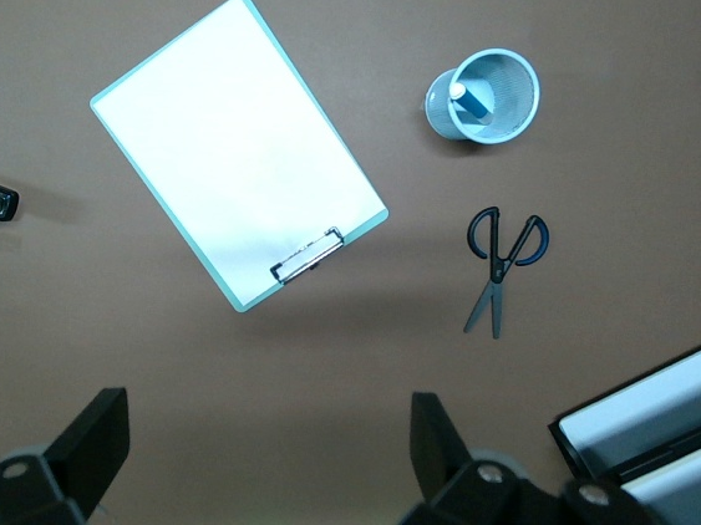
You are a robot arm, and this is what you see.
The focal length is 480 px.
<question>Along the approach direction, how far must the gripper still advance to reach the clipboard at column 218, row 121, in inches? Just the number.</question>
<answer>16.5</answer>
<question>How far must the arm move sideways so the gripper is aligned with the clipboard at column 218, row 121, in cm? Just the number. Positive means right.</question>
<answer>-8.7</answer>
